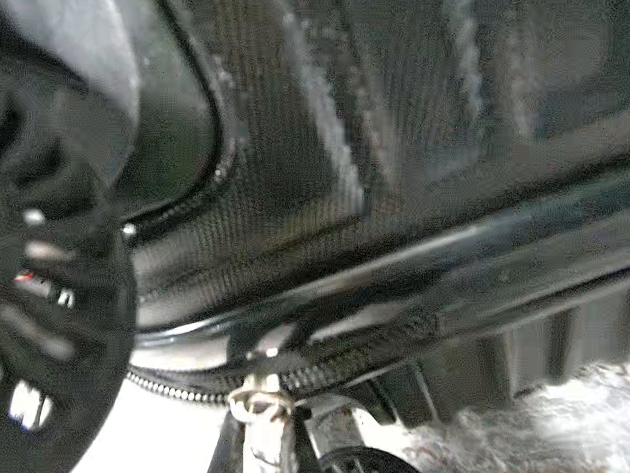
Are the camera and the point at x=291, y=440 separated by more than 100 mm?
no
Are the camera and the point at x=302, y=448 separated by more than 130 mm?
no
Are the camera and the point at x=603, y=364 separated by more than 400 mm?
no
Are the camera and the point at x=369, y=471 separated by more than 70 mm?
yes
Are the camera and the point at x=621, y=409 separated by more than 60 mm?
yes
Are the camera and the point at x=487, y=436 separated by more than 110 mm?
yes
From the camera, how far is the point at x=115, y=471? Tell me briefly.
Approximately 198 mm.
